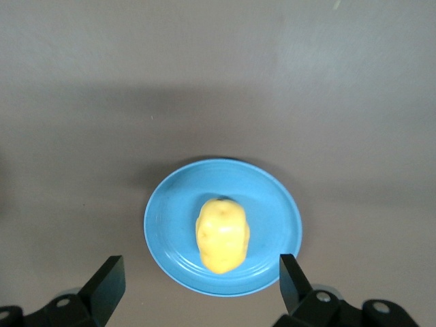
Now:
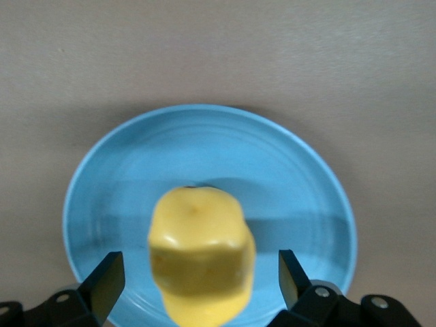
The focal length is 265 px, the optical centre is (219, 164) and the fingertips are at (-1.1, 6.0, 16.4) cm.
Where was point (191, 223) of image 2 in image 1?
[221, 219]
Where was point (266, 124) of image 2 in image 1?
[260, 170]
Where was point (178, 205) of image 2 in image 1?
[214, 209]
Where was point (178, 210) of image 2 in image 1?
[214, 212]
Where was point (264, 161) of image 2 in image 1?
[257, 187]
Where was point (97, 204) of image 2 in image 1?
[162, 202]
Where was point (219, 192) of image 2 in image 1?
[234, 203]
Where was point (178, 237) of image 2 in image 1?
[215, 225]
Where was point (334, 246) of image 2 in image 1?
[291, 235]
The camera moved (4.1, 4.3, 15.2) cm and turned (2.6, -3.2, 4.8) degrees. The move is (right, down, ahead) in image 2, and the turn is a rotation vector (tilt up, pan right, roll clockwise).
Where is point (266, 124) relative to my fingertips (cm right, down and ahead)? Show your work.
Match in image 1: (260, 170)
Lens distortion: small
Without the rotation = (260, 170) rotated by (-2.6, 3.2, -4.8) degrees = (276, 178)
Shift in y = 178 − 124 = 54 px
Pixels from centre = 178 − 164 = 14 px
Depth = (focal length × move down − pixels from centre × move ahead) / shift = (265 × 4.3 − 14 × 15.2) / 54 = (1139.5 − 212.8) / 54 = 926.7 / 54 = 17.2 cm
Right of the camera = (x − centre x) × depth / focal length = (266 − 219) × 17.2 / 265 = 3.1 cm
Down from the camera = (y − centre y) × depth / focal length = (124 − 164) × 17.2 / 265 = -2.6 cm
Offset = (right, down, depth) − fingertips = (3.1, -2.6, 17.2) − (-1.1, 6.0, 16.4) = (4.2, -8.6, 0.8) cm
Between the fingers? no
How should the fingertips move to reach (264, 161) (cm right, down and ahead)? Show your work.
Match in image 1: (257, 187)
Lens distortion: small
Without the rotation = (257, 187) rotated by (-2.6, 3.2, -4.8) degrees = (275, 196)
Shift in y = 196 − 161 = 35 px
Pixels from centre = 196 − 164 = 32 px
Depth = (focal length × move down − pixels from centre × move ahead) / shift = (265 × 4.3 − 32 × 15.2) / 35 = (1139.5 − 486.4) / 35 = 653.1 / 35 = 18.7 cm
Right of the camera = (x − centre x) × depth / focal length = (264 − 219) × 18.7 / 265 = 3.2 cm
Down from the camera = (y − centre y) × depth / focal length = (161 − 164) × 18.7 / 265 = -0.2 cm
Offset = (right, down, depth) − fingertips = (3.2, -0.2, 18.7) − (-1.1, 6.0, 16.4) = (4.3, -6.2, 2.3) cm
Between the fingers? no
